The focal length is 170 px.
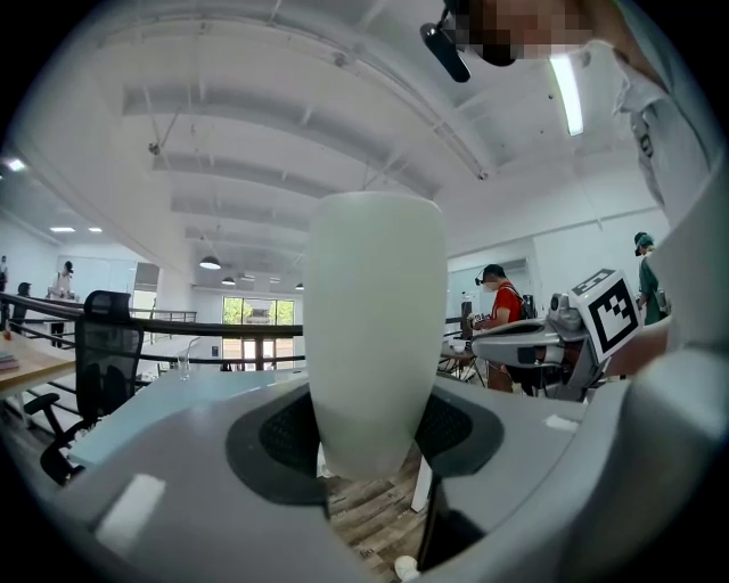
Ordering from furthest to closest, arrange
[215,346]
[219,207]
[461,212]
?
[215,346]
[219,207]
[461,212]

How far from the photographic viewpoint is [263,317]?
20.976ft

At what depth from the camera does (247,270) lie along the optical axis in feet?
19.933

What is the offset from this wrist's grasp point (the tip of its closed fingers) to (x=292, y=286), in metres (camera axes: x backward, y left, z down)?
(-6.950, 3.071, -0.201)

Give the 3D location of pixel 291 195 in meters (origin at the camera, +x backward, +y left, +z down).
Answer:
(-3.690, 1.761, -2.304)

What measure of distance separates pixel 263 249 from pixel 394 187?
5.169m

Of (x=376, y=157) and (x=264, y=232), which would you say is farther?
(x=264, y=232)

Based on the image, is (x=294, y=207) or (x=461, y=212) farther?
(x=294, y=207)

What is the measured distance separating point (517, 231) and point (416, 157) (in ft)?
6.985

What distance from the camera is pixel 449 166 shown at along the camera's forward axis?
255.7 centimetres

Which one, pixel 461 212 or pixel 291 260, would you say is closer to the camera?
pixel 461 212

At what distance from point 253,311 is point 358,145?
664.2 cm

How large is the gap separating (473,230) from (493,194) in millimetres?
802

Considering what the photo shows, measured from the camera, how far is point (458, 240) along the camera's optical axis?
3.038 meters

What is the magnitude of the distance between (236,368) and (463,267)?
9.382m

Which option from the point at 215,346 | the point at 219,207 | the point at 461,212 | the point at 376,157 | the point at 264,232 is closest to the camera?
the point at 376,157

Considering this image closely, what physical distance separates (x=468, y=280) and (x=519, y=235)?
249.6 centimetres

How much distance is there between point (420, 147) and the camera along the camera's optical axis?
88.88 inches

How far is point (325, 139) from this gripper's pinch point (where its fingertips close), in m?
3.100

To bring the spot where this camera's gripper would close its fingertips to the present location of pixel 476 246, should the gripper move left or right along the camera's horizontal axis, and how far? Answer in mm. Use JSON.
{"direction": "right", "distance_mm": 2047}

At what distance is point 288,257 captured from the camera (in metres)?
6.704

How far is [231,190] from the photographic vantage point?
3137 millimetres

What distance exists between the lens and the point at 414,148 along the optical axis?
2.298 metres

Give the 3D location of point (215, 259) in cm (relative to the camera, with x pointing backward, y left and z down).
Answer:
(-342.2, 362.1, -75.7)

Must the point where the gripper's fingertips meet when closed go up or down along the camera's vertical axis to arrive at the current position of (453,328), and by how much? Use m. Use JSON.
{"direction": "down", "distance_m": 1.024}

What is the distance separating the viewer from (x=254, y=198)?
3.614 m

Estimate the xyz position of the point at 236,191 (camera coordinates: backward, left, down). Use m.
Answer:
(-3.218, 3.034, -2.345)
